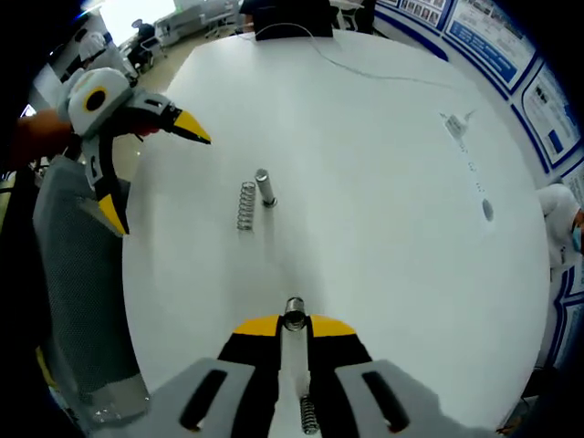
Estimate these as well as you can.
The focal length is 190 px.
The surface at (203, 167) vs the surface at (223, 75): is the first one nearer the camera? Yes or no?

Yes.

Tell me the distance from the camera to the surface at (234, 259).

193 mm or so.

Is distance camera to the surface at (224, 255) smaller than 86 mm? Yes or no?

No.

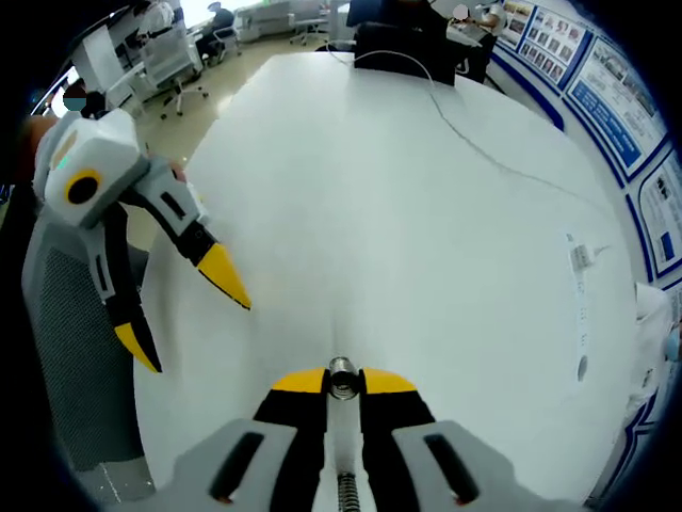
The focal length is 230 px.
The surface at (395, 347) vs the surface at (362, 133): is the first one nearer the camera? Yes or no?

Yes.

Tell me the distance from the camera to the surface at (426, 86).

324 mm or so.

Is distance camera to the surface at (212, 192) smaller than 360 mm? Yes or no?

Yes.

